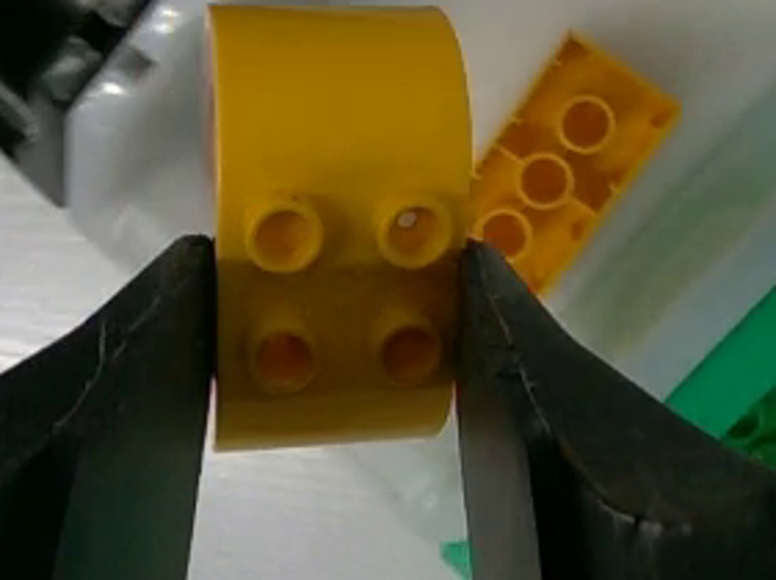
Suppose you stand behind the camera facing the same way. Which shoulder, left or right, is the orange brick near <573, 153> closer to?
right
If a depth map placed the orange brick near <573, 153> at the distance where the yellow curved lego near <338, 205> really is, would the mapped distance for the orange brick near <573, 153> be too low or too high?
too low
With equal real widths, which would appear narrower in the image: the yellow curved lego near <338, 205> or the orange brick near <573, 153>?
the orange brick
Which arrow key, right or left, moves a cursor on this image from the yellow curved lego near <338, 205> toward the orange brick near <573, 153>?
right
